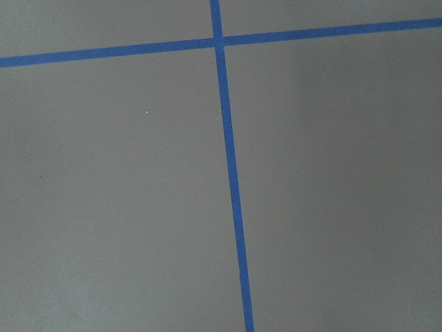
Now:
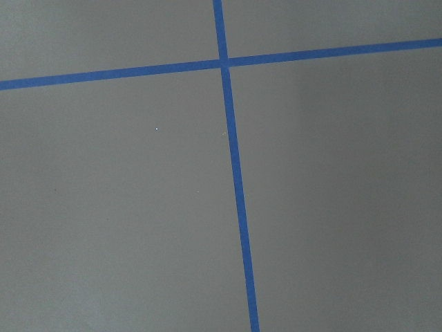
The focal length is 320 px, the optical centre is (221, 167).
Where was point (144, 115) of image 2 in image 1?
[133, 98]
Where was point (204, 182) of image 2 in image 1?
[196, 169]
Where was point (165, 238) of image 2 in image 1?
[156, 226]
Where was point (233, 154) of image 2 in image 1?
[228, 140]
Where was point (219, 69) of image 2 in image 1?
[213, 48]
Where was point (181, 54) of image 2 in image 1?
[172, 32]
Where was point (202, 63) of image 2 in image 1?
[194, 42]
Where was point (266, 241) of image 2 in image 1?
[261, 230]
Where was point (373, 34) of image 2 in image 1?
[378, 12]
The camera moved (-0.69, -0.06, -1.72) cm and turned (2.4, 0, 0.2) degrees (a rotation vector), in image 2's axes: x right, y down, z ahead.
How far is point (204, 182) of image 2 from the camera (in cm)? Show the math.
Same point in image 1: (196, 169)
Lens distortion: small
With the camera's turn undone = (196, 169) rotated by (-2.4, 0, -0.2) degrees = (196, 183)
Disparity in x = 196 - 204 = -8 px, too small to triangulate
Estimated depth ≈ 37.5 cm
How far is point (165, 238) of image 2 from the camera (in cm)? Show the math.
Same point in image 1: (156, 226)
Lens distortion: small
With the camera's turn undone = (156, 226) rotated by (-2.4, 0, -0.2) degrees = (156, 240)
Disparity in x = 156 - 165 = -9 px, too small to triangulate
Estimated depth ≈ 37.5 cm
